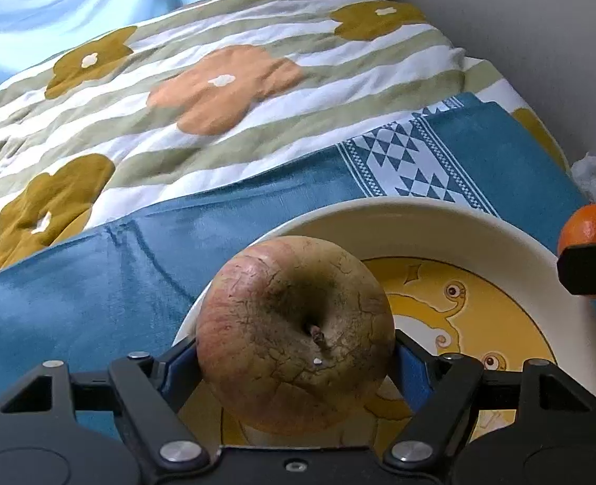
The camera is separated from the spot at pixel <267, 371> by 11.1 centimetres.
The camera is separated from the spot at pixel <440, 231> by 19.2 centimetres.
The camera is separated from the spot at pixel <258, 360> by 11.2 centimetres.
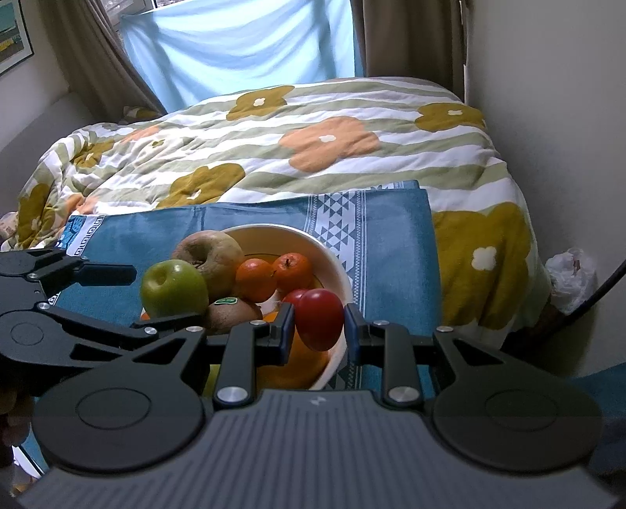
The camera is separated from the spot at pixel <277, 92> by 110.4 centimetres.
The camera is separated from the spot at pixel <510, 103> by 75.4 centimetres.
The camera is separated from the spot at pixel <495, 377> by 5.6 centimetres.
